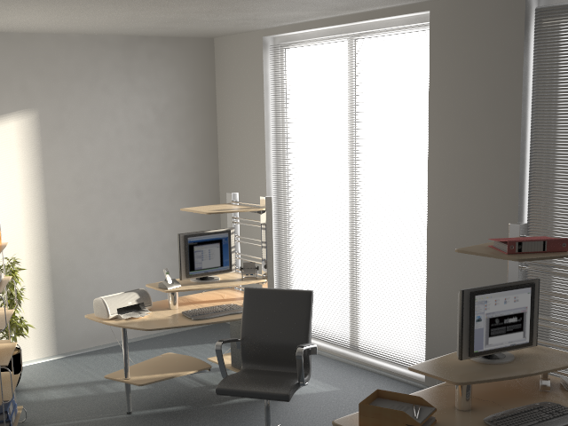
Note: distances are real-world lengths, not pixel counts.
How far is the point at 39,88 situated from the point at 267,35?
2154mm

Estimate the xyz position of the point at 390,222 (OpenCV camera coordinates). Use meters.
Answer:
(0.88, 0.08, 6.58)

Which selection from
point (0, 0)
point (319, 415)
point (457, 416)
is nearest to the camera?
point (457, 416)

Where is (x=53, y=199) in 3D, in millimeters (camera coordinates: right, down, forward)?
(-2124, -130, 7151)

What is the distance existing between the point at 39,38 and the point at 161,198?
6.31 ft

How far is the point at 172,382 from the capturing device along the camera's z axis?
6584 millimetres

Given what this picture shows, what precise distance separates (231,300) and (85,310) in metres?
1.84

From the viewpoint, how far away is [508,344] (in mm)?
4259

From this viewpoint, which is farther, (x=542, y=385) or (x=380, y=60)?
(x=380, y=60)

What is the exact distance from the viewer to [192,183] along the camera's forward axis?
8111 millimetres

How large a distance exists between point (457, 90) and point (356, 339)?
2.40 m

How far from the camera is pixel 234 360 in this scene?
6504 mm

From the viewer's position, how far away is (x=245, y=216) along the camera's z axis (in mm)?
8029

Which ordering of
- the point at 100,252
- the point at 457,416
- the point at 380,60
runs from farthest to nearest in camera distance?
the point at 100,252, the point at 380,60, the point at 457,416

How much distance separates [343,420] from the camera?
387 cm

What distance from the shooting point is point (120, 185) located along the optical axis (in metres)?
7.58

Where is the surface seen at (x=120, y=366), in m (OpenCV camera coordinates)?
(-1.49, 1.39, 7.03)

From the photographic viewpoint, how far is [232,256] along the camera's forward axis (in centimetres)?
649

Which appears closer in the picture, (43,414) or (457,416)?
(457,416)

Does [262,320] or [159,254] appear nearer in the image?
[262,320]

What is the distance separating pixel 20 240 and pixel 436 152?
12.2 feet

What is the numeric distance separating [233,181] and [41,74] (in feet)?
7.24

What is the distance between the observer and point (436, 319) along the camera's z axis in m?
6.22
